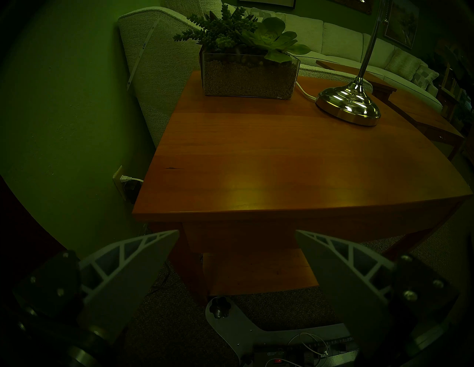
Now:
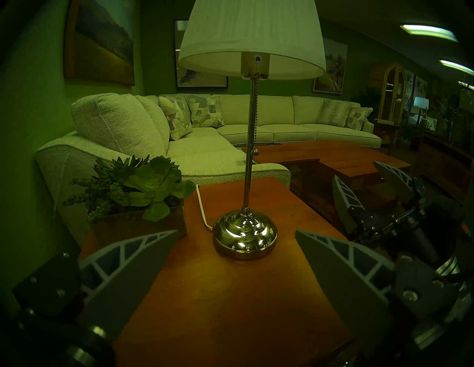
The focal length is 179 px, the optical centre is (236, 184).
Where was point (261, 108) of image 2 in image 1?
[328, 37]
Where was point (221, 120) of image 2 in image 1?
hidden
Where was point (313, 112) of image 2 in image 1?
[382, 57]
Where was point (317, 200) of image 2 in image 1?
hidden
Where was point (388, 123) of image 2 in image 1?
[450, 94]
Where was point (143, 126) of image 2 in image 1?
hidden
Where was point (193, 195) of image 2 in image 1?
hidden
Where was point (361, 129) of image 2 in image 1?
[426, 89]
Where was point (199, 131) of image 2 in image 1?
hidden
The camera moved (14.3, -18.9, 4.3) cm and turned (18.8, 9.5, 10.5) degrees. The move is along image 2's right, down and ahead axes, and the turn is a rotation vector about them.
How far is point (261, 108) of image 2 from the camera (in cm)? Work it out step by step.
Same point in image 1: (328, 37)
Lens distortion: too large to triangulate
Estimated depth ≈ 267.9 cm
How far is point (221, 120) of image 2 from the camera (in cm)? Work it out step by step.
Same point in image 1: hidden, so can't triangulate
Estimated depth ≈ 234.7 cm
